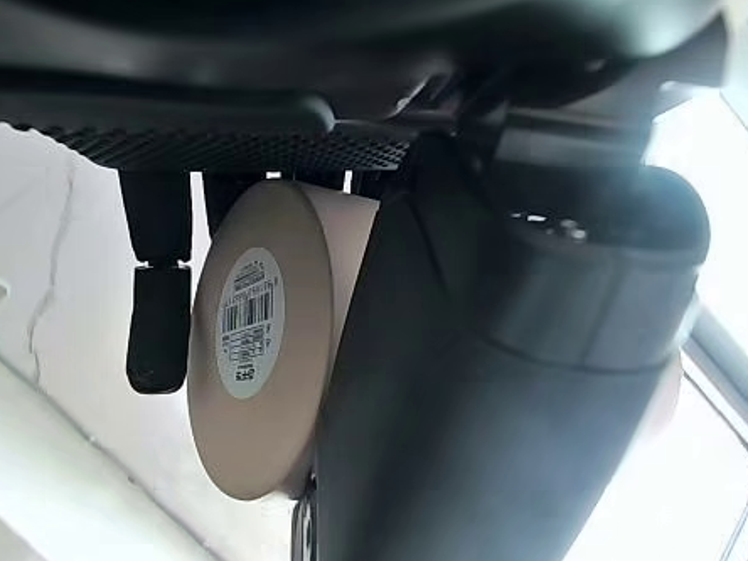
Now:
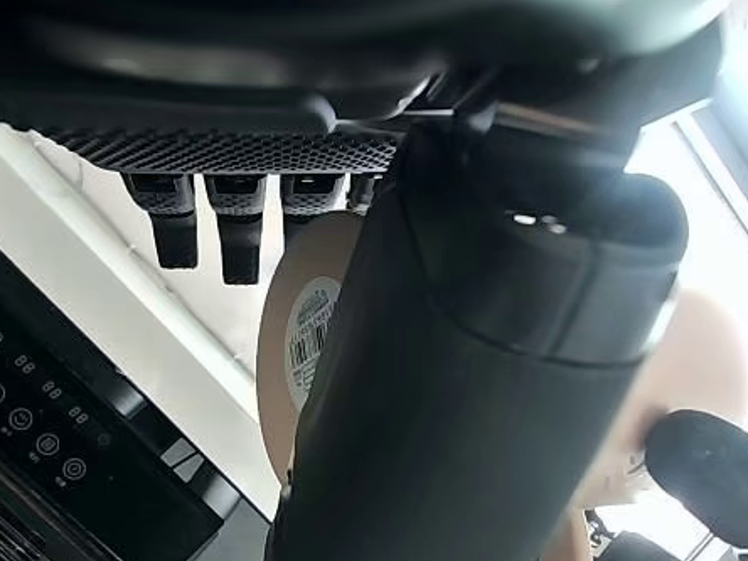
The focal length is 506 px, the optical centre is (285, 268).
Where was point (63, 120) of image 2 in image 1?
on the gripper
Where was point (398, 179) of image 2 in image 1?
on the gripper
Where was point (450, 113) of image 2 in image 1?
on the gripper
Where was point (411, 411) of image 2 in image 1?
on the gripper
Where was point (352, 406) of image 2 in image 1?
on the gripper
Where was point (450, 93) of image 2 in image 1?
on the gripper
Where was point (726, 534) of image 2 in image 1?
out of view
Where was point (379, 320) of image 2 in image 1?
on the gripper
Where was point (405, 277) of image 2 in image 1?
on the gripper
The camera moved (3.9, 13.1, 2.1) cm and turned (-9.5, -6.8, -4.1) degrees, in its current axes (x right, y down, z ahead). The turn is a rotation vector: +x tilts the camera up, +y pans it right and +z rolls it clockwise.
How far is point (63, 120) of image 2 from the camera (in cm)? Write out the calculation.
Match in image 1: it moves with the camera, so can't triangulate
Depth ~ 6.5 cm
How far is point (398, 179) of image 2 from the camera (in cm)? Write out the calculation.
Match in image 1: it moves with the camera, so can't triangulate
Depth ~ 6.7 cm
